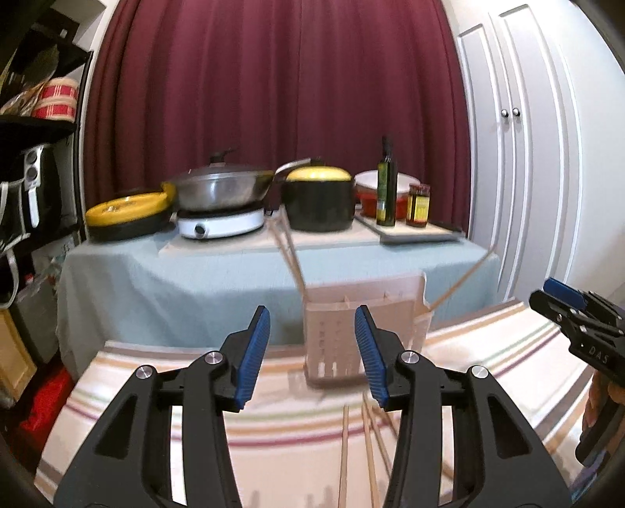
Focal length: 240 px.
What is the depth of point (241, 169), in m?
0.57
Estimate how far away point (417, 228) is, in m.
0.68
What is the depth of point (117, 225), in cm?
47.3
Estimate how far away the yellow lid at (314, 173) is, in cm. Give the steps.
True span: about 17.1 cm
Opposite edges: (289, 173), (349, 173)
Span in pixels = 349 - 289 = 60 px
Distance = focal length * true span / span in pixels = 240 * 17.1 / 60 = 68.4 cm
